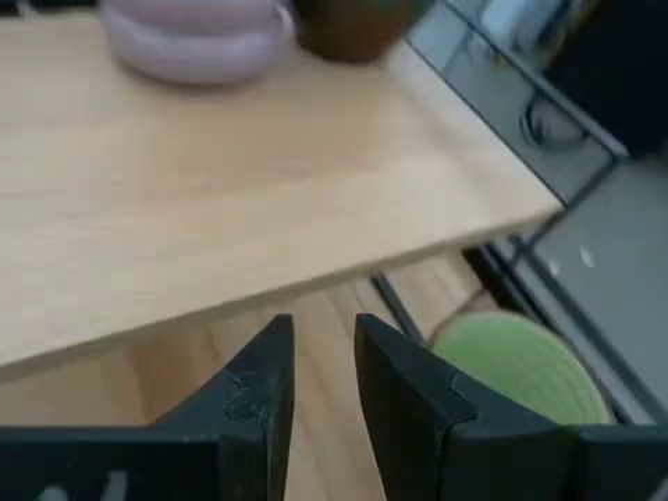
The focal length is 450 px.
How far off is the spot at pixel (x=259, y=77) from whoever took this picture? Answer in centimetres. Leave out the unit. 24.7
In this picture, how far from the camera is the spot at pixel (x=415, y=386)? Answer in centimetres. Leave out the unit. 7.3
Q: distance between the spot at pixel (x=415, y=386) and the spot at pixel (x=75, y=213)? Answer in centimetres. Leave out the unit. 14.9
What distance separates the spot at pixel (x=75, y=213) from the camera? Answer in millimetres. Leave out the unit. 164
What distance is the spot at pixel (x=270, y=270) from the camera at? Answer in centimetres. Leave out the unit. 17.3
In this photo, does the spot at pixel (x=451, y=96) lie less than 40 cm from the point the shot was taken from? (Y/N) Y.
